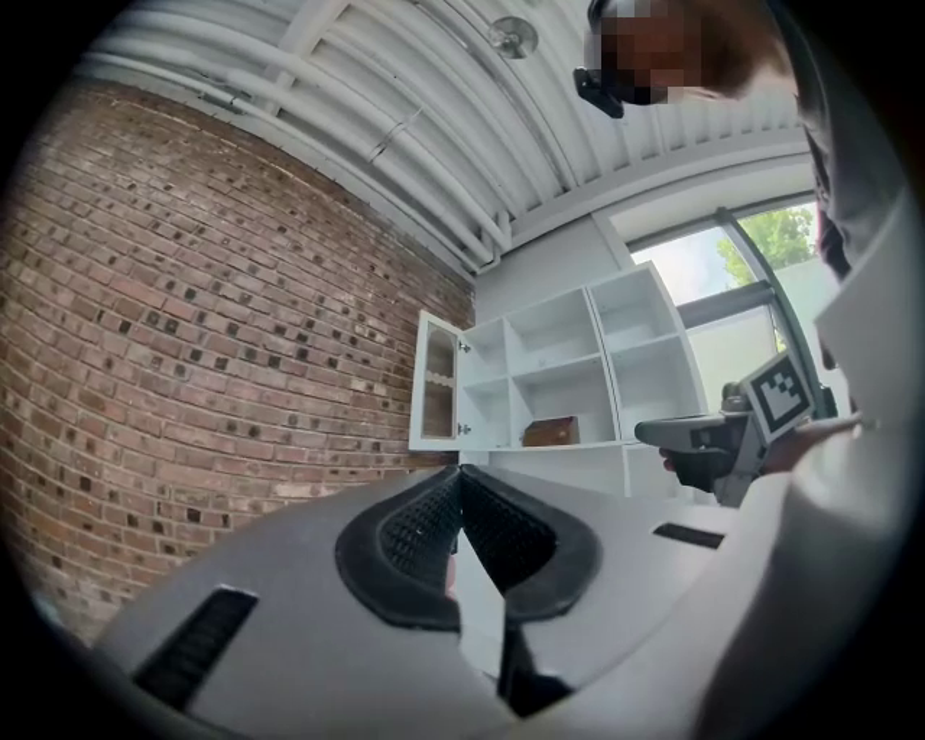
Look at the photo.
**What is the depth value of the door at (x=437, y=383)? I need it in centimetres. No need to be exact. Reply in plain English.**
About 100 centimeters from the camera.

**Measure the door at (x=437, y=383) for me, longest side. I need it in centimetres. No need to be exact. Reply in plain English.**
About 64 centimeters, I think.

